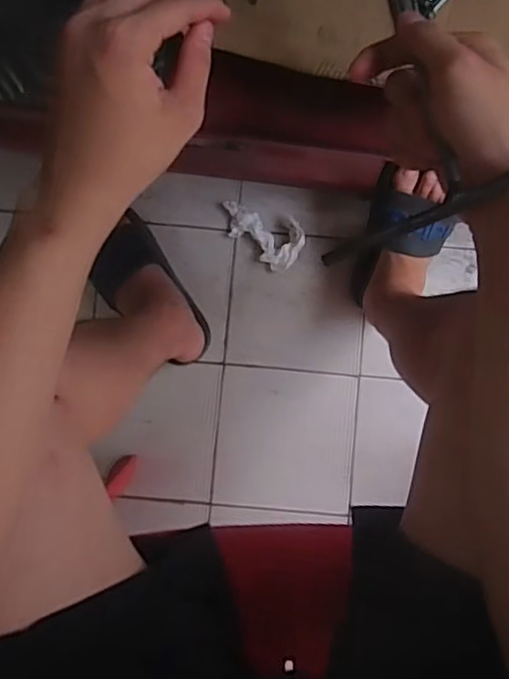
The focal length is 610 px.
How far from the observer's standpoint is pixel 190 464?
0.91 m

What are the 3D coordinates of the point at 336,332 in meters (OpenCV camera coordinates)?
(0.119, -0.012, 0.885)

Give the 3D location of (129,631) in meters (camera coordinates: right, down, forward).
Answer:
(-0.090, 0.211, 0.494)

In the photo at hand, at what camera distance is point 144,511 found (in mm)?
894

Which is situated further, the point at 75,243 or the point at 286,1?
the point at 286,1

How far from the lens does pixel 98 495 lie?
46.1 centimetres

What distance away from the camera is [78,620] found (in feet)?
1.60

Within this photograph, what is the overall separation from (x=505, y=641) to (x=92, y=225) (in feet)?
0.99

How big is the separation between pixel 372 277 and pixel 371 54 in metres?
0.50

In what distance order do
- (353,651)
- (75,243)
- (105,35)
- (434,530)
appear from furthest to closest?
(353,651) → (434,530) → (75,243) → (105,35)

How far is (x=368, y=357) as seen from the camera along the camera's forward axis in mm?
878

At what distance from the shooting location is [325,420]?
897 mm

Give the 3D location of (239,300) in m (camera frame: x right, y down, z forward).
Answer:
(-0.021, -0.059, 0.896)

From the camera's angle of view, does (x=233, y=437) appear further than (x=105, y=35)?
Yes

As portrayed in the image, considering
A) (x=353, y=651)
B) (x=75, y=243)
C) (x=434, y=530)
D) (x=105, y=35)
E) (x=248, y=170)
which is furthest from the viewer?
(x=248, y=170)

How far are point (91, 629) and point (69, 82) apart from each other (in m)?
0.38

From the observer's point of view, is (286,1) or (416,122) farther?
(286,1)

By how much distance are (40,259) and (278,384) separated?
619 mm

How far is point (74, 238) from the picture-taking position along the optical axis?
32.0cm

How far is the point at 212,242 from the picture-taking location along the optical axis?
89.0 cm

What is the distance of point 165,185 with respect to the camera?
2.852ft

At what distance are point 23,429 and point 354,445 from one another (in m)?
0.62
